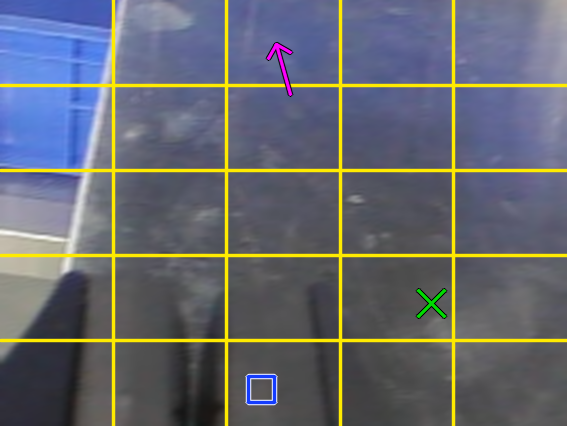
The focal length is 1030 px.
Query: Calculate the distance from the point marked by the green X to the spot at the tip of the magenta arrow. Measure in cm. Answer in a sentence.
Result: The 3D distance between the point marked by the green X and the spot at the tip of the magenta arrow comes to 12.5 cm.
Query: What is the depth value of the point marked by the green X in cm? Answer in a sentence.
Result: In this image, the depth of the point marked by the green X is roughly 34.1 cm.
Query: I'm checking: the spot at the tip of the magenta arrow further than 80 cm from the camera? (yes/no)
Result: No.
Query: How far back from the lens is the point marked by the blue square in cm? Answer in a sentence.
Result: The image puts the point marked by the blue square at a depth of 9.7 cm.
